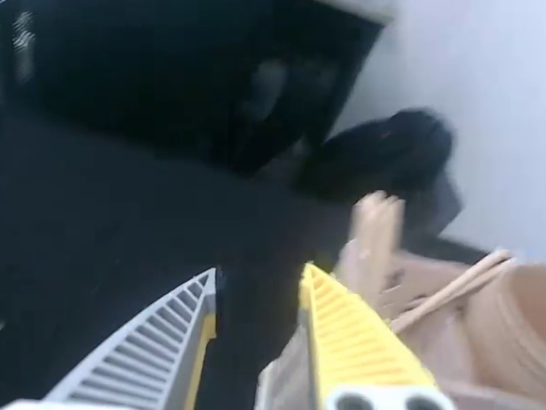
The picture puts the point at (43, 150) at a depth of 42.2 cm.
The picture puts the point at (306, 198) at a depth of 50.6 cm.
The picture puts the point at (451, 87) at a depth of 103.2 cm.
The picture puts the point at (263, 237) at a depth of 43.7 cm.
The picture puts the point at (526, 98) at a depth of 86.7 cm.
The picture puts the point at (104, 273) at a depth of 34.8 cm.
